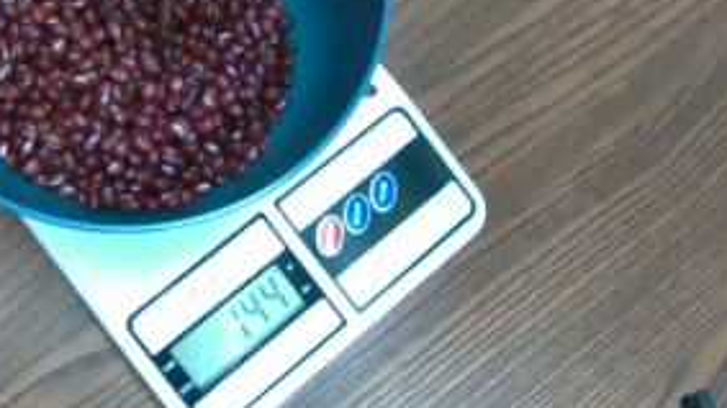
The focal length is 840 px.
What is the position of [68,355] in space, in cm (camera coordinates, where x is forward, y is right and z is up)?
(32.0, -11.6, -6.0)

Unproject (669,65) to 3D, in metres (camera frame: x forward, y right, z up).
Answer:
(0.405, 0.142, 0.065)

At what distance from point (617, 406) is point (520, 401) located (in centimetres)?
4.3

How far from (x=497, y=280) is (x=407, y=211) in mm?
54

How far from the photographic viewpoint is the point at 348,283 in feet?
1.097

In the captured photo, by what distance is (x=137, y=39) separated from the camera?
29.2cm

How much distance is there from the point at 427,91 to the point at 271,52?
91 millimetres

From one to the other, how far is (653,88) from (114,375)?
27.3cm

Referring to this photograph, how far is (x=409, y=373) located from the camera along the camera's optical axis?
351mm

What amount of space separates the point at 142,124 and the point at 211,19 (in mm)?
52

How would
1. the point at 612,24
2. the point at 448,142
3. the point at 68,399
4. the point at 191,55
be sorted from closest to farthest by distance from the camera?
the point at 191,55
the point at 68,399
the point at 448,142
the point at 612,24

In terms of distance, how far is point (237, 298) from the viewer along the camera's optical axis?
12.65 inches

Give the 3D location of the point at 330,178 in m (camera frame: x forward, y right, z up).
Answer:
(0.335, -0.014, 0.010)

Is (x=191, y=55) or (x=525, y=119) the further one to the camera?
(x=525, y=119)

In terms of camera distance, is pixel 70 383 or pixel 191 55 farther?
pixel 70 383

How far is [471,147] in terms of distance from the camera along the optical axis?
37.5cm

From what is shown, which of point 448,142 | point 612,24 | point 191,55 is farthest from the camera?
point 612,24

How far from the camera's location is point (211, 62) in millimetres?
297

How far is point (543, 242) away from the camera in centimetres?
37.5

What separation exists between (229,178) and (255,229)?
1.44 inches

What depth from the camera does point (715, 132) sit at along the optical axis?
15.92 inches

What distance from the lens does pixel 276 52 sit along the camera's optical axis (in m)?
0.313

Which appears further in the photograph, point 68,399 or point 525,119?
point 525,119
